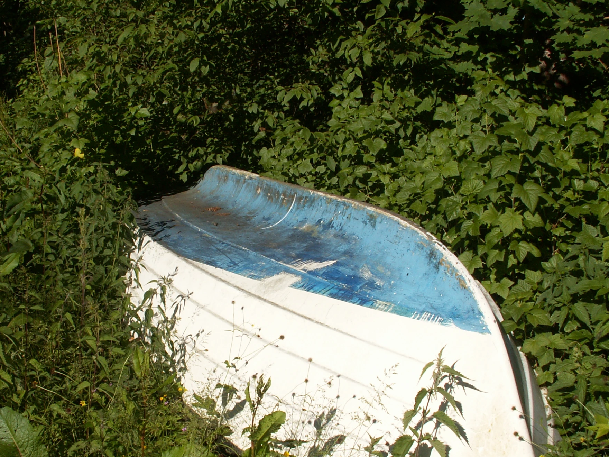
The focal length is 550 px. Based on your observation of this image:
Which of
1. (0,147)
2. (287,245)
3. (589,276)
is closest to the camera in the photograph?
(589,276)

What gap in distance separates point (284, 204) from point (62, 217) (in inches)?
58.3

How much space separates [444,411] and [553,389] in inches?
19.2

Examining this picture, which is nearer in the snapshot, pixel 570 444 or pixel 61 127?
pixel 570 444

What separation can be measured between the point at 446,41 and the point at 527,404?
3427 millimetres

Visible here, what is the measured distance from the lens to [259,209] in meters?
3.97

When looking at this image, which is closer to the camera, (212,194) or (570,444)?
(570,444)

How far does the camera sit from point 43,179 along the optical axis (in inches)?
128

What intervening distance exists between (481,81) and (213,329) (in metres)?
2.43

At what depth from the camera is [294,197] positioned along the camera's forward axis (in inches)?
151

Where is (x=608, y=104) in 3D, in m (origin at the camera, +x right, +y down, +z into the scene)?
(1.62, -0.66, 2.99)

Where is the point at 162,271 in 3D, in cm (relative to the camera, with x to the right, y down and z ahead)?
(-78, 24, 300)

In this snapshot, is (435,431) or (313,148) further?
(313,148)

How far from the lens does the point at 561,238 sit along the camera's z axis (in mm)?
2867

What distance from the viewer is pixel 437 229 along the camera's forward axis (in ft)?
10.5

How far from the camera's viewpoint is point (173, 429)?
2.29 m

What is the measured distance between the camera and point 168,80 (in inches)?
184

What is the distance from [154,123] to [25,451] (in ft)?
10.6

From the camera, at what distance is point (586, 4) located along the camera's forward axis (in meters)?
4.08

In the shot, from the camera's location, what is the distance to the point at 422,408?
1.96m

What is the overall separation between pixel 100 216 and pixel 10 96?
25.4ft

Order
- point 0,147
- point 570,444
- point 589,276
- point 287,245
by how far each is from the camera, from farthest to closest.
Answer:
1. point 0,147
2. point 287,245
3. point 589,276
4. point 570,444

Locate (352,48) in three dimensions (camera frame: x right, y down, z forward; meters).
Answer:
(0.40, -1.50, 4.67)
